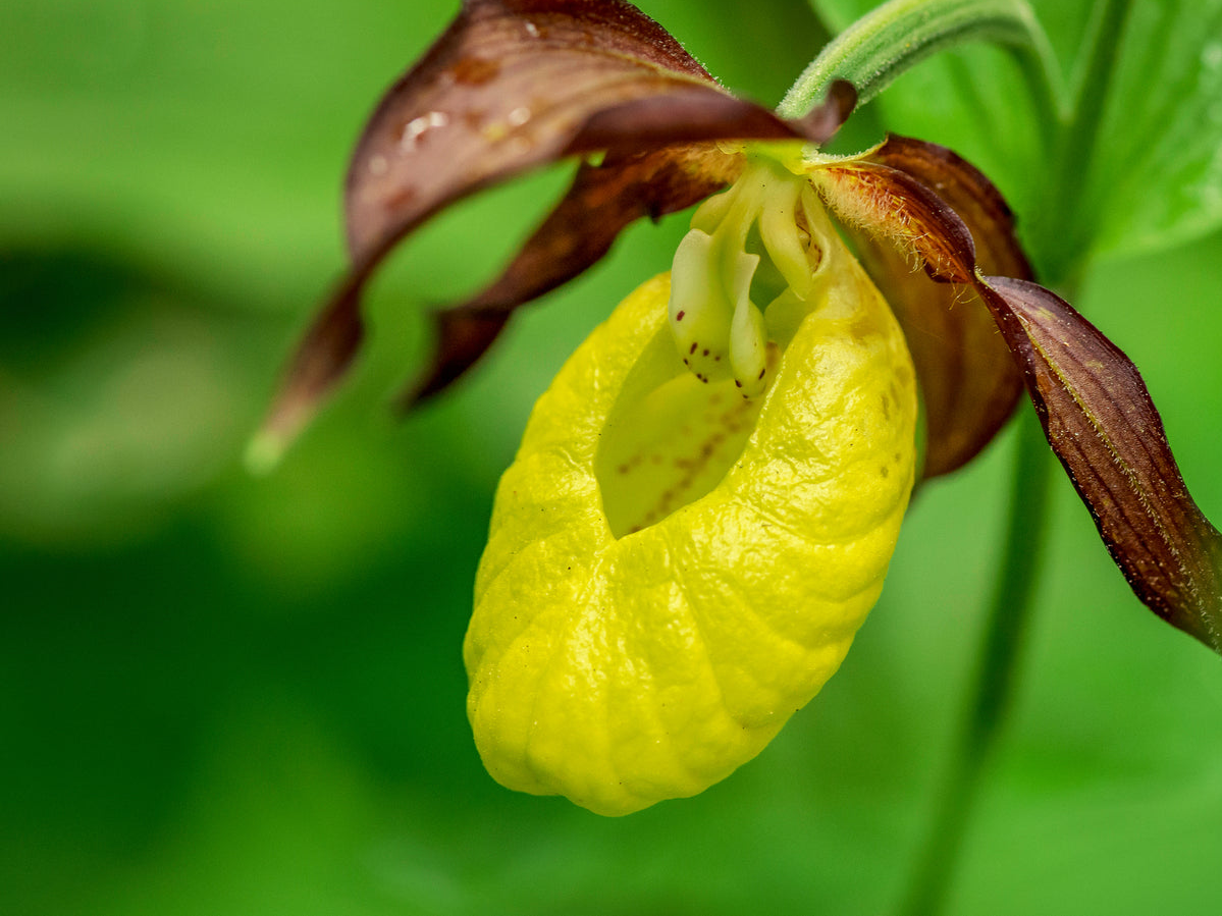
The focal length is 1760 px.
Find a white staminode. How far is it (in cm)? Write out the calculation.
Location: (734, 269)
Edge pixels: (700, 376), (783, 168)
Span in the image = sqrt((783 - 700)**2 + (376 - 168)**2) = 224 px
Real span ~ 1.4 cm
Depth = focal length * real span / span in the image = 1760 * 1.4 / 224 = 11.0 cm
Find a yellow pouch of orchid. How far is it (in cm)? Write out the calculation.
Location: (685, 549)
Edge pixels: (520, 788), (868, 283)
Span in the image = sqrt((868 - 520)**2 + (788 - 283)**2) = 613 px
Real span ~ 3.5 cm
Depth = focal length * real span / span in the image = 1760 * 3.5 / 613 = 10.0 cm
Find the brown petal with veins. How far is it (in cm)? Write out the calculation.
Location: (514, 127)
Edge pixels: (257, 439), (679, 49)
Span in the image = sqrt((679 - 257)**2 + (439 - 49)**2) = 575 px
Real span ~ 2.8 cm
Depth = focal length * real span / span in the image = 1760 * 2.8 / 575 = 8.6 cm
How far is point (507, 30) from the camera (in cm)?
8.9
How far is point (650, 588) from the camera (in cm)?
9.8
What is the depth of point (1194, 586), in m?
0.097
